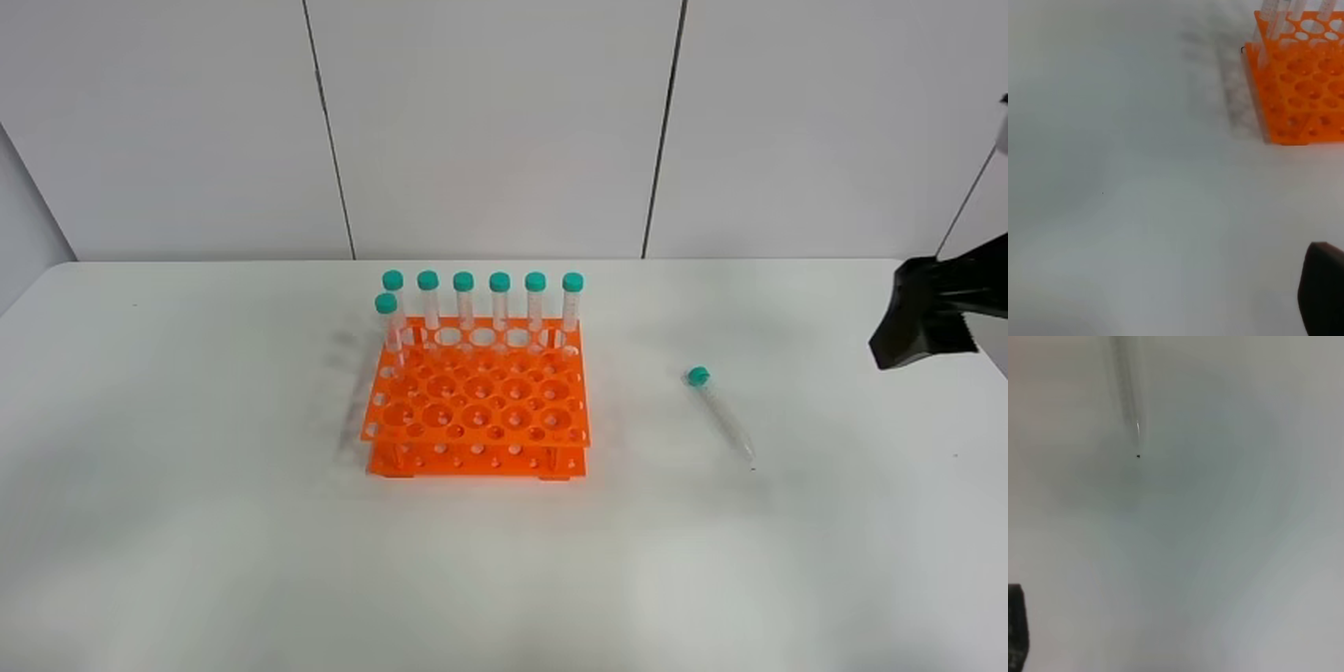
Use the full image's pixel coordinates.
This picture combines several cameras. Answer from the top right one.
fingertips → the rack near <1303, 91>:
34.1 centimeters
